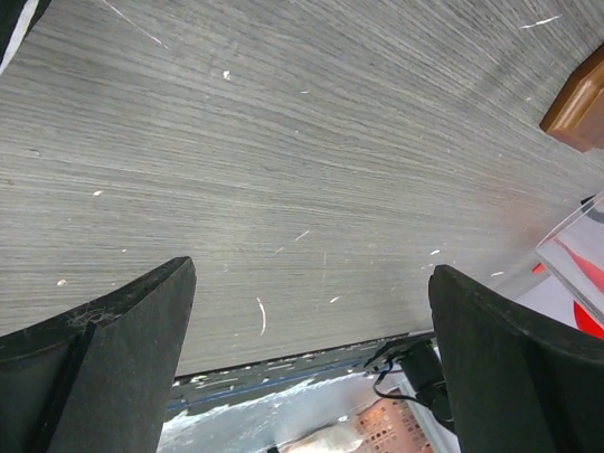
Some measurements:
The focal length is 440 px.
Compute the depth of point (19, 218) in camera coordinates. 17.5 cm
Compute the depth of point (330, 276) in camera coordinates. 35.3 cm
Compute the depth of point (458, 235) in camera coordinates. 40.2 cm
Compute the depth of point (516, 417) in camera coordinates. 8.5 cm
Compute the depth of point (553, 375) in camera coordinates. 7.1 cm
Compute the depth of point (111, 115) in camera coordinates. 15.5 cm
